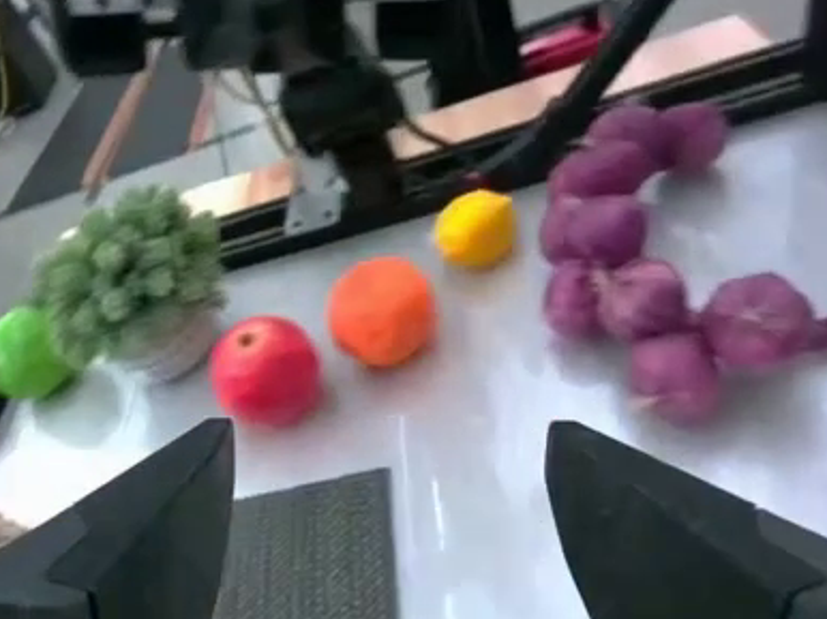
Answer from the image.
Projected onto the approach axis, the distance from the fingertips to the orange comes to 0.343 m.
